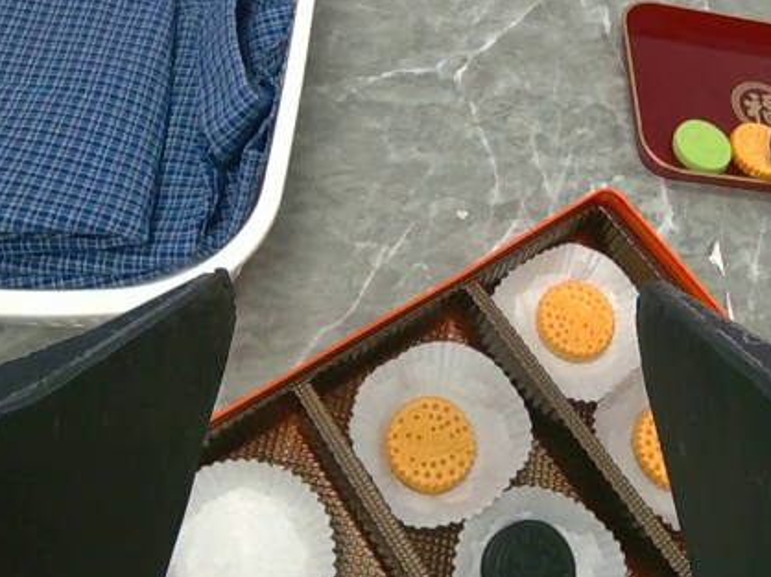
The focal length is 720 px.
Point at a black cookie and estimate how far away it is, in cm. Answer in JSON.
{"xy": [528, 572], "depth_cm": 35.2}
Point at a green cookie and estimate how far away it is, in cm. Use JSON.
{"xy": [701, 146], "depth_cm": 52.3}
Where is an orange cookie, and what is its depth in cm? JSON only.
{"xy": [757, 150], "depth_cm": 52.8}
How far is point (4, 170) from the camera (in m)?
0.36
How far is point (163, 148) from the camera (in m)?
0.41
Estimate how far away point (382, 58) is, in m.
0.52
